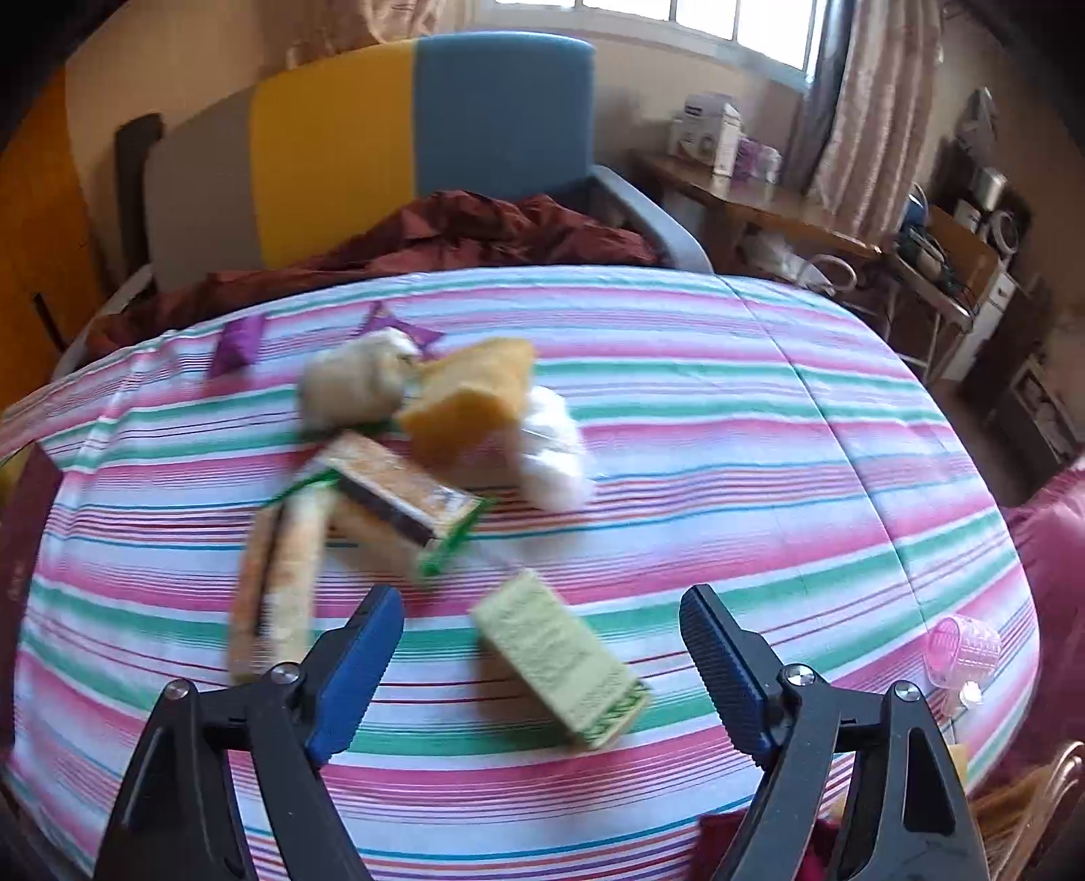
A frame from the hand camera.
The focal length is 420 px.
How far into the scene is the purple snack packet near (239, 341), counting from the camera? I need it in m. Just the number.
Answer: 0.259
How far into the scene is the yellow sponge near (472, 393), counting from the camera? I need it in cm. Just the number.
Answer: 19.6
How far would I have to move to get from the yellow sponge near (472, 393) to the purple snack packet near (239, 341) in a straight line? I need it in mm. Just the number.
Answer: 230
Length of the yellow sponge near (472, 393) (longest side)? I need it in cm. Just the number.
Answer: 8.0
